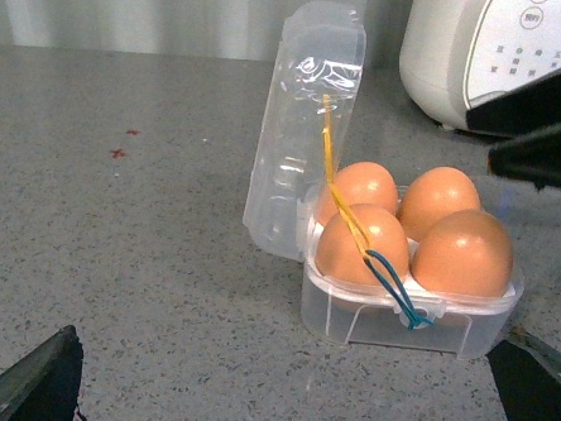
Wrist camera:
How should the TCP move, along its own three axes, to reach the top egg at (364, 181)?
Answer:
5.3 cm right; 3.2 cm down; 15.7 cm forward
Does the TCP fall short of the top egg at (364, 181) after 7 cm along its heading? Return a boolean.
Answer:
true
